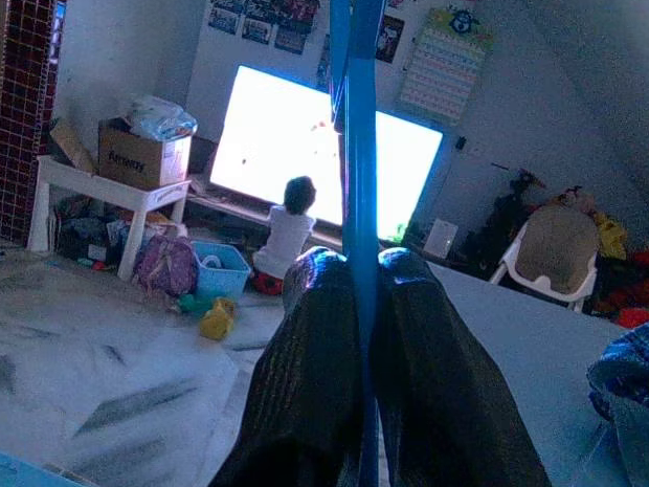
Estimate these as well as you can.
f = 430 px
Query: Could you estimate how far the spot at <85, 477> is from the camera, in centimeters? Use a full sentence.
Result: The depth of the spot at <85, 477> is 92 cm.
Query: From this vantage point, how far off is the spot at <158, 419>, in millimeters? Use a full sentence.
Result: The range from the camera to the spot at <158, 419> is 1103 mm.
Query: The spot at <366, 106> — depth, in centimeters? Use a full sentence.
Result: Measured from the camera, the spot at <366, 106> is 9 cm away.
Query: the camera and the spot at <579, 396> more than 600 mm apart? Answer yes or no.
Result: No.
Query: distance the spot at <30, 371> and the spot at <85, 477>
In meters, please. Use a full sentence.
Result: The straight-line distance between the spot at <30, 371> and the spot at <85, 477> is 0.37 m.
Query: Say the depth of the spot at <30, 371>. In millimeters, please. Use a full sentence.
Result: The z-distance from the camera to the spot at <30, 371> is 1124 mm.
